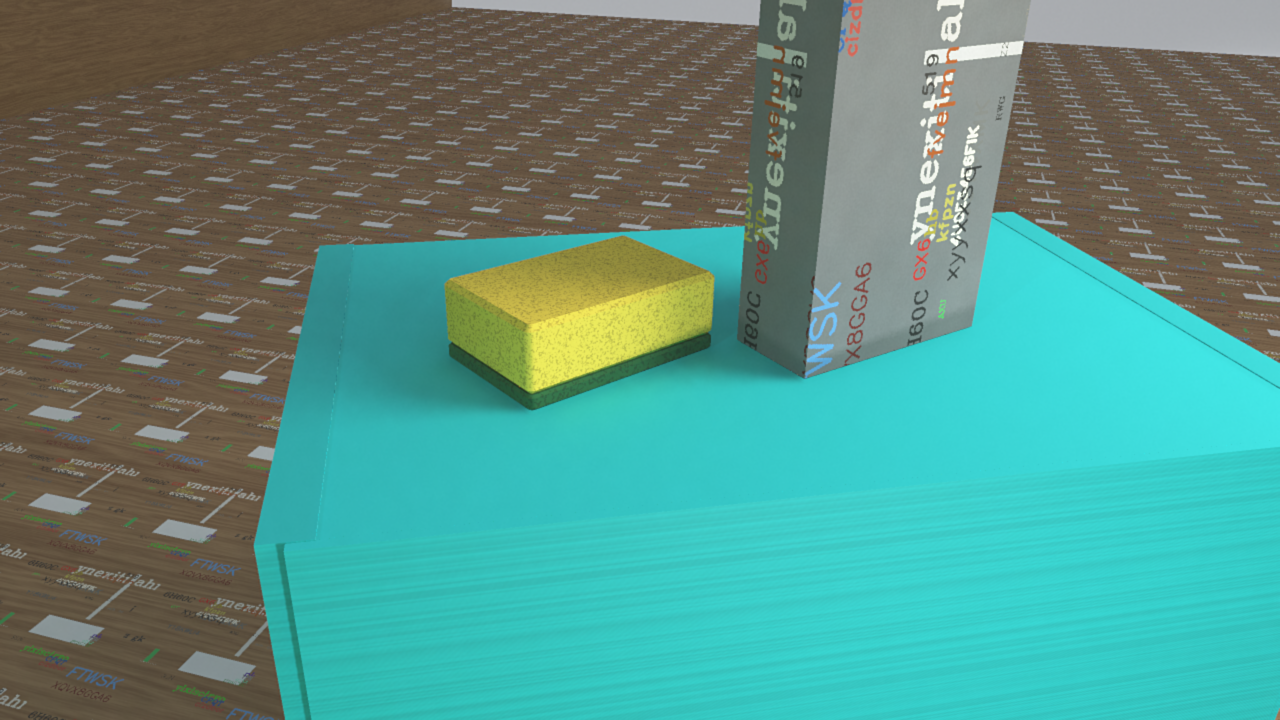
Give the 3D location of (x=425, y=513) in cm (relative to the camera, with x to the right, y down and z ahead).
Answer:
(-6.2, 4.4, 28.8)

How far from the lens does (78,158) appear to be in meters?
2.37

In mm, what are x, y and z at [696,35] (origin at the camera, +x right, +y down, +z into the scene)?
(247, -1417, 4372)

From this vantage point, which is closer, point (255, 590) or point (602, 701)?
point (602, 701)

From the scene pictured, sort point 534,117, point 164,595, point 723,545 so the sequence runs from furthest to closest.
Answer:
point 534,117 → point 164,595 → point 723,545

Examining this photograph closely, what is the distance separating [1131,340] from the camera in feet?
1.34

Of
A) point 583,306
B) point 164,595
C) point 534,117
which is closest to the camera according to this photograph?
point 583,306

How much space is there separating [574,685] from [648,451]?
7.7cm

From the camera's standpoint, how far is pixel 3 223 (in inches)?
76.43

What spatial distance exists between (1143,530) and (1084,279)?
0.17 m

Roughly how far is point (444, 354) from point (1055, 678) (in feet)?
0.83

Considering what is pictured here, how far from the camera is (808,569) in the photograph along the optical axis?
1.026 ft

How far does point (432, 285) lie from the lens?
0.45 meters

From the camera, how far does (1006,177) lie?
7.851 ft

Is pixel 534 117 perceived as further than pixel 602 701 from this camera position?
Yes

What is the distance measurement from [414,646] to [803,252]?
18.4cm

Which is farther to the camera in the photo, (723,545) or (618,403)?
(618,403)

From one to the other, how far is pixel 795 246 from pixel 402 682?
194 mm

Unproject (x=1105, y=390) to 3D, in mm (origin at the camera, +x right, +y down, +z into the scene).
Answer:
(170, 11, 367)

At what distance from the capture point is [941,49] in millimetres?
343

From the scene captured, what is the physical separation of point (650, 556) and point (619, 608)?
0.02 m

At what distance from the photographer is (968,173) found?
14.80 inches

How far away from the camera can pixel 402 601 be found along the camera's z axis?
0.29m
